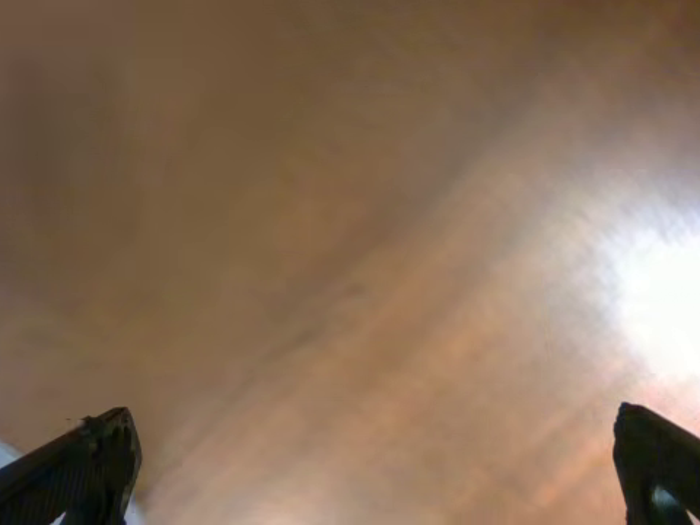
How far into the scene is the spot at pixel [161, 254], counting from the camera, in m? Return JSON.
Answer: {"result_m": 0.345}
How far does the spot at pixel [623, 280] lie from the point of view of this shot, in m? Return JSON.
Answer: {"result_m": 0.336}
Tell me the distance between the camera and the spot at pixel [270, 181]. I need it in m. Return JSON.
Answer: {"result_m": 0.330}
